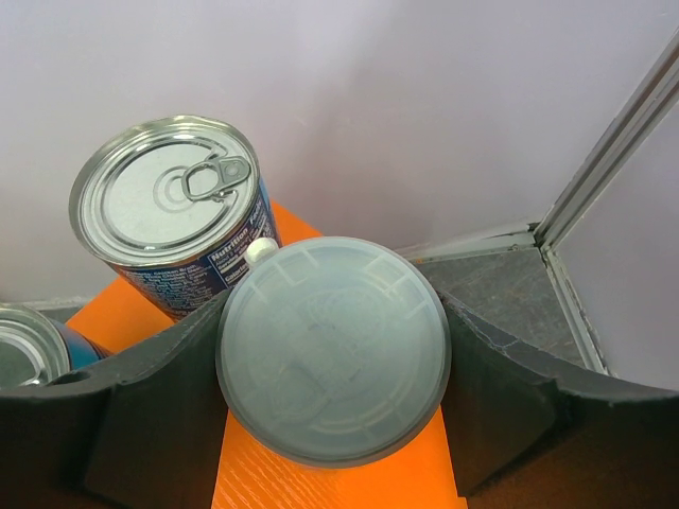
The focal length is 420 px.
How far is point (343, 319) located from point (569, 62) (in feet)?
1.342

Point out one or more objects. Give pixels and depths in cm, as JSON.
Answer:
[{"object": "can", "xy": [331, 351], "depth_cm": 11.3}]

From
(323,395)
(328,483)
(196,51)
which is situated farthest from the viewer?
(196,51)

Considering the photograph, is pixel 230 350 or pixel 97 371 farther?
pixel 230 350

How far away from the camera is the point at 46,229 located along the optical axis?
1.632 ft

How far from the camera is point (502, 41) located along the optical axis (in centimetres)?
36.4

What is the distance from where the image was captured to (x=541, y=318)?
61.7 centimetres

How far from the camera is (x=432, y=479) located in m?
0.221

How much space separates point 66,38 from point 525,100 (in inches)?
16.44

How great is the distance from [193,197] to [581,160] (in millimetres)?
538

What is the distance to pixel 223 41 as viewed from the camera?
326mm

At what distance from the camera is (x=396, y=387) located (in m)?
0.111

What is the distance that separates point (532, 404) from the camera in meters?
0.070

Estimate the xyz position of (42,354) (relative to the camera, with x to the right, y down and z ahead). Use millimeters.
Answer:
(-109, 37, 151)

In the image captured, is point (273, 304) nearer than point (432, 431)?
Yes

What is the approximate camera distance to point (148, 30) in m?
0.310

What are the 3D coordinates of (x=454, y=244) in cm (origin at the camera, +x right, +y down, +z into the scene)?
(18.8, -1.9, 67.7)

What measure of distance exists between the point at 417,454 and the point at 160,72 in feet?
1.130
